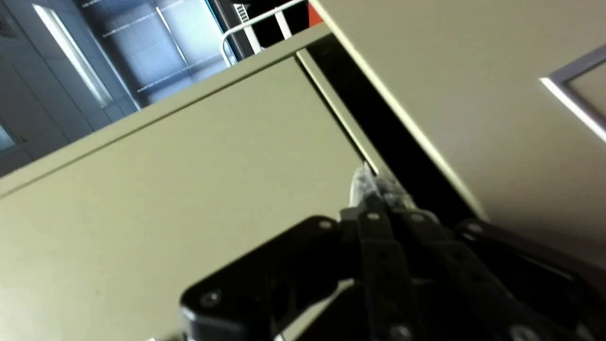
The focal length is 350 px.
<question>distance camera the spot at (x=292, y=292)
Don't use digits.</question>
<answer>one hundred six millimetres</answer>
<question>distance camera the spot at (x=197, y=310)
Don't use digits.</question>
<answer>eighty-one millimetres</answer>
<question>distance camera the spot at (x=493, y=325)
Don't use digits.</question>
<answer>seventy-two millimetres</answer>
<question>distance camera the spot at (x=577, y=278)
Don't use digits.</question>
<answer>ninety-five millimetres</answer>
<question>distance camera the spot at (x=306, y=225)
Don't use digits.</question>
<answer>one hundred nineteen millimetres</answer>
